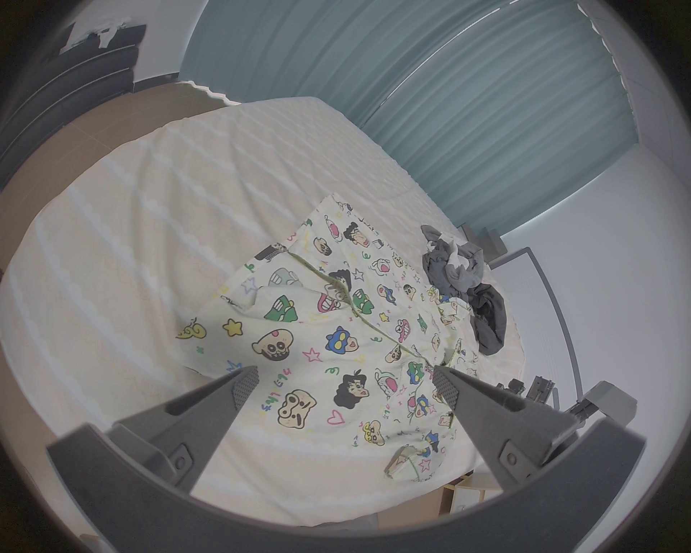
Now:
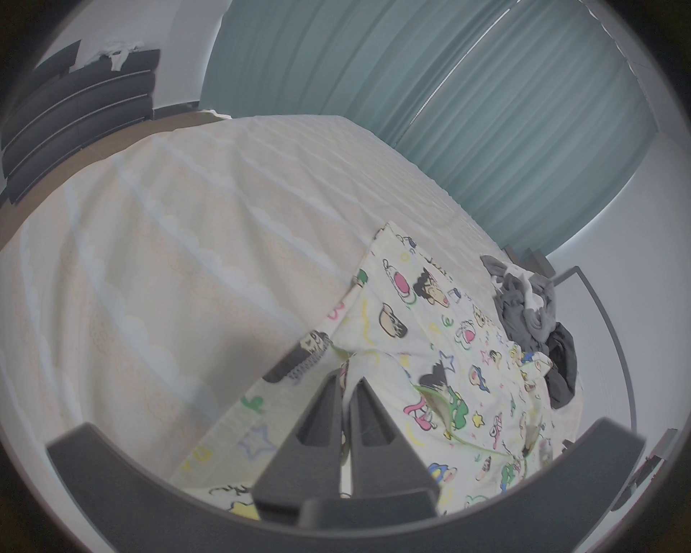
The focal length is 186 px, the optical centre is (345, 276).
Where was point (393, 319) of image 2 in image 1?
[324, 245]
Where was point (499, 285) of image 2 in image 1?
[432, 248]
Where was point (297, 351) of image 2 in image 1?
[271, 249]
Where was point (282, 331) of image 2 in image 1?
[264, 241]
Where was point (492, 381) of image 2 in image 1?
[401, 301]
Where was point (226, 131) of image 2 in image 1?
[221, 122]
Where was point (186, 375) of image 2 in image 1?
[220, 256]
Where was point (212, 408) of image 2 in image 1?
[232, 269]
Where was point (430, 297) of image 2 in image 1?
[354, 240]
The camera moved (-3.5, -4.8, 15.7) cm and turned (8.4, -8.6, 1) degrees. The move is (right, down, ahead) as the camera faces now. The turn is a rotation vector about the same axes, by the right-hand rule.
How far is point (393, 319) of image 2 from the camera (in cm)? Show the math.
Match in image 1: (324, 245)
Lens distortion: small
With the camera's turn undone = (324, 245) rotated by (-8.4, 8.6, -1) degrees = (352, 273)
Disparity in y = 273 − 319 = -46 px
Pixels from centre = 273 − 276 = -3 px
Depth = (focal length × move down − pixels from centre × move ahead) ÷ disparity = (186 × (-4.8) − (-3) × 15.7) ÷ (-46) = (-892.8 − (-47.1)) ÷ (-46) = -845.7 ÷ (-46) = 18.4 cm
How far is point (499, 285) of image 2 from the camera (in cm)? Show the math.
Match in image 1: (432, 248)
Lens distortion: too large to triangulate
Depth by eye ≈ 45.4 cm
